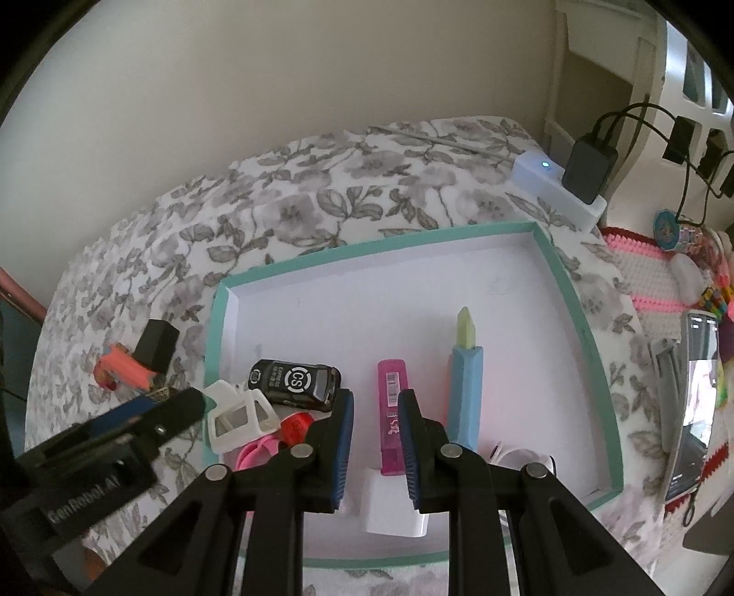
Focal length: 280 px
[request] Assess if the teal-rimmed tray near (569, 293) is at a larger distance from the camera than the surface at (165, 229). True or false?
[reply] False
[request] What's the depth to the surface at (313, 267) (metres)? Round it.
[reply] The depth is 0.24 metres.
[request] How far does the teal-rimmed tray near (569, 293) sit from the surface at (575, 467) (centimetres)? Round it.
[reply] Close to 13 centimetres.
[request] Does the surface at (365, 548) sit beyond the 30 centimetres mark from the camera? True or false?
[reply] False
